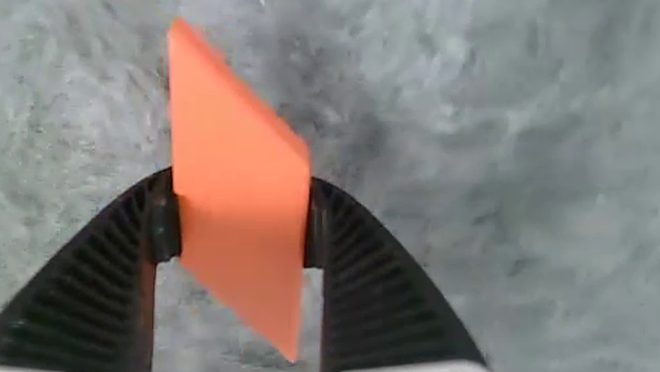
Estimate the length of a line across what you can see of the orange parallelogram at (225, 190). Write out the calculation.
True size ≈ 2.8 cm
Edge pixels: (175, 193), (309, 187)
Size in the image = √((309 - 175)² + (193 - 187)²) = 134 px
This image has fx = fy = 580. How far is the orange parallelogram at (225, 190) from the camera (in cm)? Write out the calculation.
Depth = focal length × true size / size in the image = 580 × 2.8 / 134 = 12.1 cm
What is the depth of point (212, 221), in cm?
12.3
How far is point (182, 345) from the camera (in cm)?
17.9
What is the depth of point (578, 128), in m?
0.151
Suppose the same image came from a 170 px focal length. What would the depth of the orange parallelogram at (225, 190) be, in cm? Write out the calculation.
Depth = focal length × true size / size in the image = 170 × 2.8 / 134 = 3.6 cm
